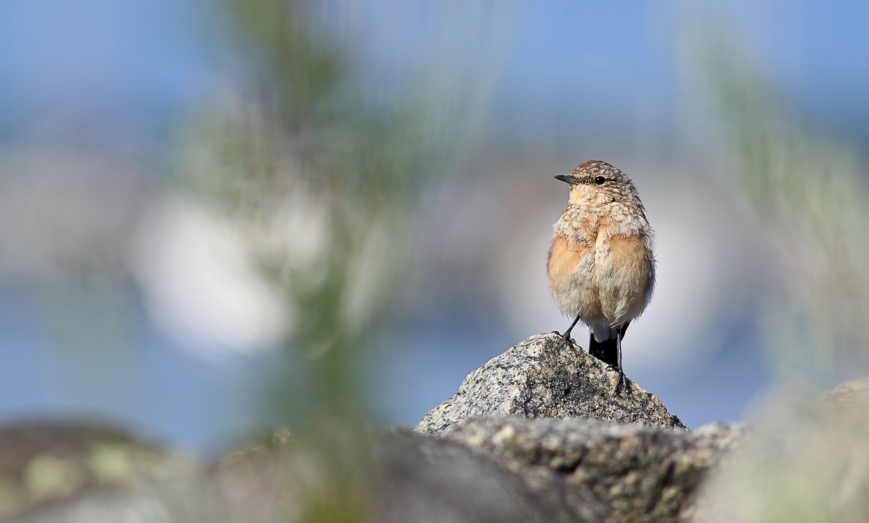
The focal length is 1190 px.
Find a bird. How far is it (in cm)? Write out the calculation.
Location: (602, 258)
Opposite edges: (598, 160), (619, 378)
Size in pixels = √((619 - 598)² + (378 - 160)²) = 219 px
Actual size ≈ 11.8 cm
Depth = focal length × actual size / size in pixels = 1190 × 11.8 / 219 = 64.1 cm
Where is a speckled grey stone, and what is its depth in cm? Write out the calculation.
Location: (548, 389)
Opposite edges: (435, 407), (681, 423)
Size in pixels = √((681 - 435)² + (423 - 407)²) = 247 px
Actual size ≈ 11.6 cm
Depth = focal length × actual size / size in pixels = 1190 × 11.6 / 247 = 55.9 cm
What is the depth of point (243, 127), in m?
0.307
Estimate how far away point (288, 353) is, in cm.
31.4
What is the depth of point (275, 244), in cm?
30.6
